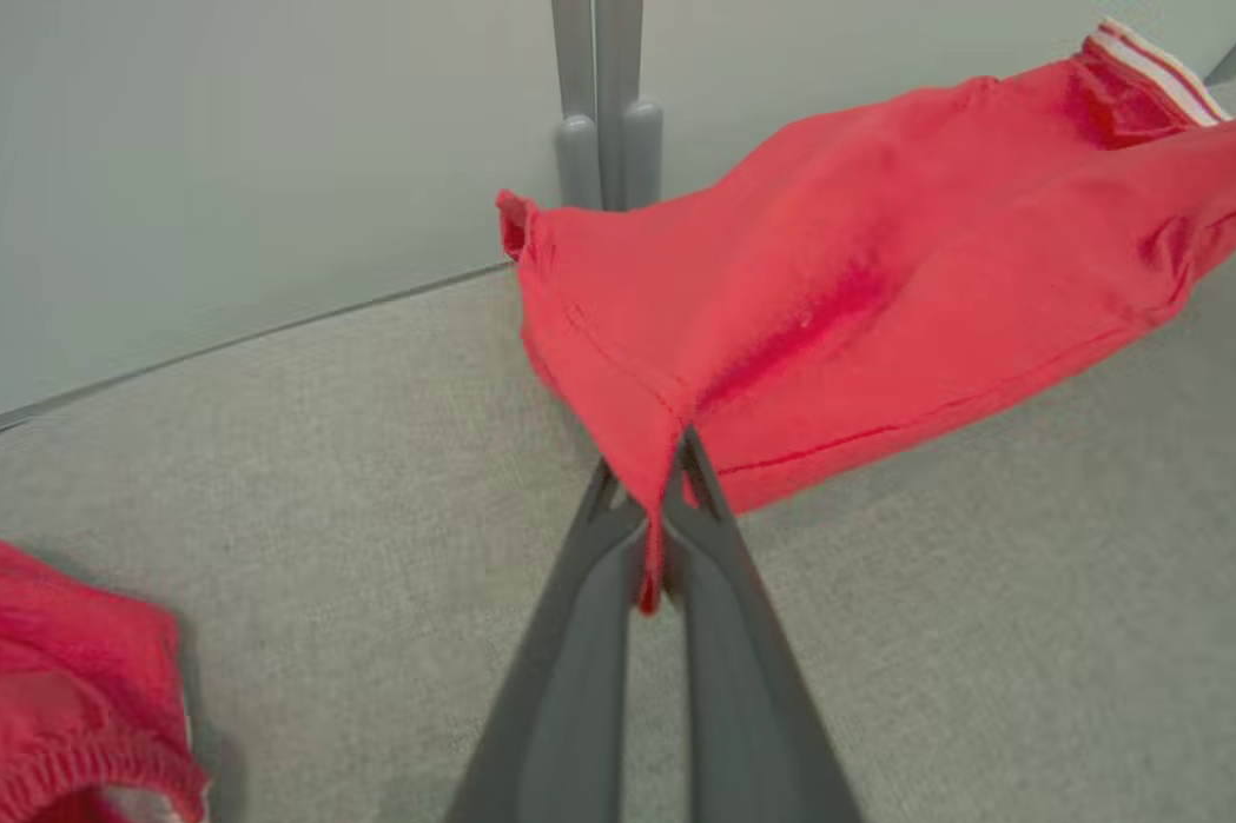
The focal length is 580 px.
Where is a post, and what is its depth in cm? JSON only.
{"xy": [605, 105], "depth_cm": 49.9}
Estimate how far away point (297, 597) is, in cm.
20.4
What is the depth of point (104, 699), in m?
0.156
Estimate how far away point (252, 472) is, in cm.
23.1
